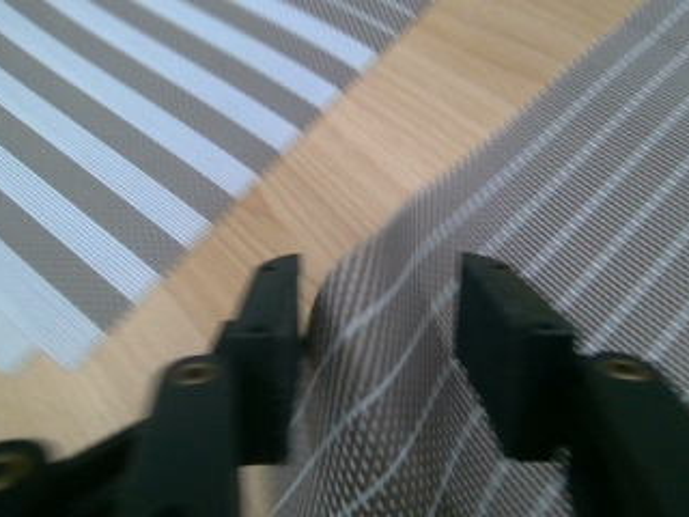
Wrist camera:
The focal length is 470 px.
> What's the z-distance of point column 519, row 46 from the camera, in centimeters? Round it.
Somewhere near 17 centimeters.
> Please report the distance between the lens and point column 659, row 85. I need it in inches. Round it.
The camera is 7 inches from point column 659, row 85.
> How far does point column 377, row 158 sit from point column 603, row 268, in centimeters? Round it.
Somewhere around 8 centimeters.
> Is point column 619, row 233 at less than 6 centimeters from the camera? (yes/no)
no
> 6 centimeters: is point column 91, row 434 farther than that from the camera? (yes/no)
yes
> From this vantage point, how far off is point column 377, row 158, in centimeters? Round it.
I'd estimate 16 centimeters.
